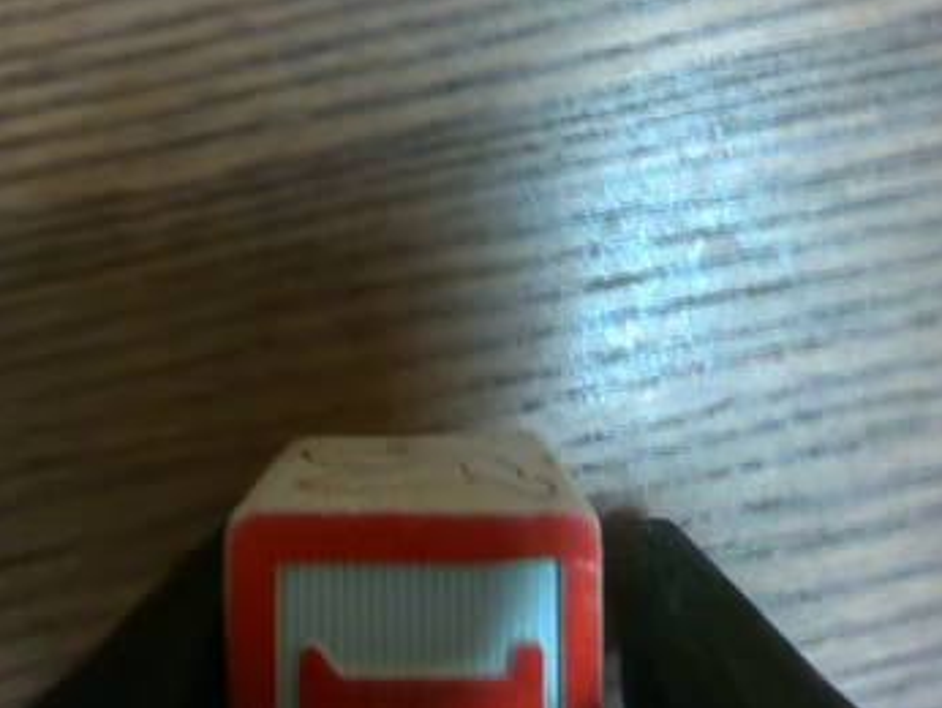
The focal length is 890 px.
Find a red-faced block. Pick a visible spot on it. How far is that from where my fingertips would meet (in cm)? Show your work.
Where the fingertips would meet: pixel (425, 570), depth ≈ 9.5 cm
Red-faced block: pixel (415, 540), depth ≈ 6.9 cm
Ahead = object depth - fingertip depth = 6.9 - 9.5 = -2.6 cm
Right of the fingertips ≈ -0.1 cm
Down from the fingertips ≈ -1.2 cm
Straight-line distance = sqrt(ahead^2 + right^2 + down^2) = sqrt((-2.6)^2 + (-0.1)^2 + (-1.2)^2) = 2.9 cm
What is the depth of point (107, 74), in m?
0.10
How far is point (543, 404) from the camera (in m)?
0.10
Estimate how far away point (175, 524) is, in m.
0.10
